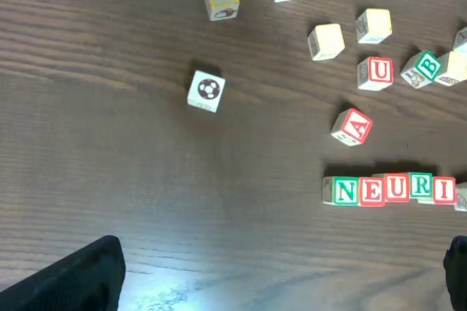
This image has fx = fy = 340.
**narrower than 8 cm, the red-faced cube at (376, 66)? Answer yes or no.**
yes

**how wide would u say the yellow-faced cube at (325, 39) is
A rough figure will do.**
4 cm

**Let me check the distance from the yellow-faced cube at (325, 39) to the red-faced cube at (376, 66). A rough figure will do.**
7 cm

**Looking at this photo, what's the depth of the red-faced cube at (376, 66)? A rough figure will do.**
39 cm

